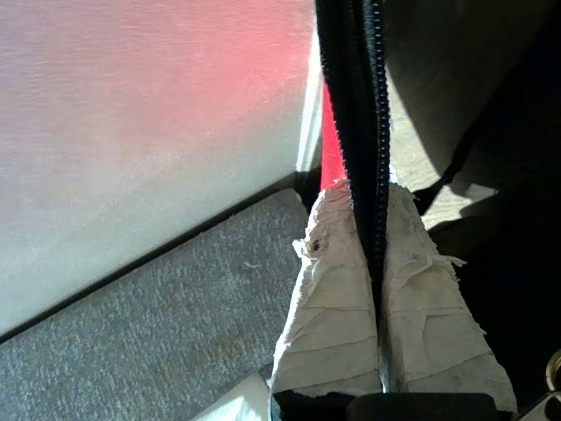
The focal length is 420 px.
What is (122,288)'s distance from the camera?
0.737 meters

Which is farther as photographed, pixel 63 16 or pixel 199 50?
pixel 199 50

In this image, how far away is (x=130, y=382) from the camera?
2.331 feet

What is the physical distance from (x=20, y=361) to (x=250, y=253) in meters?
0.412

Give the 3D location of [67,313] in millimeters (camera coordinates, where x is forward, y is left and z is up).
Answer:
(736, 353, -174)

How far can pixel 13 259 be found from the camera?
42.4 centimetres

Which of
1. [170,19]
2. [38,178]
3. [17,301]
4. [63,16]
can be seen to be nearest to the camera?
[63,16]

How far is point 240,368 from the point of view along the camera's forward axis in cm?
70.8

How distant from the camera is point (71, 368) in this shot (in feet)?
2.360

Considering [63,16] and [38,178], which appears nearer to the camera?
[63,16]

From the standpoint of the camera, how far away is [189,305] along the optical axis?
0.727 meters

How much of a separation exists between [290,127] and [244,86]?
168mm

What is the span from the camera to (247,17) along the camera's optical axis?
0.823 feet

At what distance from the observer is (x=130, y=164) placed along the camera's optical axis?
36.2cm

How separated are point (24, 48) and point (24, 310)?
1.940 feet

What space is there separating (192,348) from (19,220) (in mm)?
433

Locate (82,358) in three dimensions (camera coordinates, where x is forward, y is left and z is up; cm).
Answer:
(72.1, 32.5, -24.5)

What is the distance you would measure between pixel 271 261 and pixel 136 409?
1.070 feet

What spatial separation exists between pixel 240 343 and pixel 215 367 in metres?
0.056

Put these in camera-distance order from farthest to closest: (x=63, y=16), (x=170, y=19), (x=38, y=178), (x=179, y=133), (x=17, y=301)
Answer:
(x=17, y=301)
(x=179, y=133)
(x=38, y=178)
(x=170, y=19)
(x=63, y=16)

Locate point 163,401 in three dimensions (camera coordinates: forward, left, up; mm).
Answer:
(703, 190, -315)

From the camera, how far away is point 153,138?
13.24 inches

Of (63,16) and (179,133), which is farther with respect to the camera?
(179,133)
